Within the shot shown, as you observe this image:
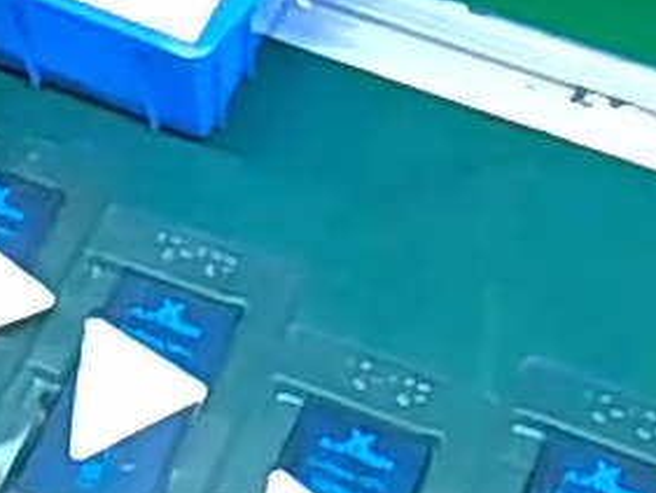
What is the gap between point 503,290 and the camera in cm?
51.4

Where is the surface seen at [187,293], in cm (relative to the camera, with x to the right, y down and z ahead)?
(-4.6, 1.5, 50.8)

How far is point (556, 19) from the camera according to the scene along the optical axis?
26.73 inches

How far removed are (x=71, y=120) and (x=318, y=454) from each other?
0.153 m

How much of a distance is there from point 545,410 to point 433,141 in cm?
11.3

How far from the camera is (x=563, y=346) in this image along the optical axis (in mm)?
501

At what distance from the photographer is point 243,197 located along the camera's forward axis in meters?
0.528

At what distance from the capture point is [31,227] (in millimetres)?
523

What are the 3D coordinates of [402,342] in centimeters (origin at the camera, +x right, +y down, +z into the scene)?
(2.5, 3.1, 50.2)

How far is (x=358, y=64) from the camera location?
567 millimetres

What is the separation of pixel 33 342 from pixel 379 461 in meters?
0.119

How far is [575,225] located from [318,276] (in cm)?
9.2

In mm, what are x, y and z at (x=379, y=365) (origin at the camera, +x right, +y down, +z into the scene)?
(17, 38, 496)

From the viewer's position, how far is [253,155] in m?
0.538

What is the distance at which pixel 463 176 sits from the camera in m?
0.542

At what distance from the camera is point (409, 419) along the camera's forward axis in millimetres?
488
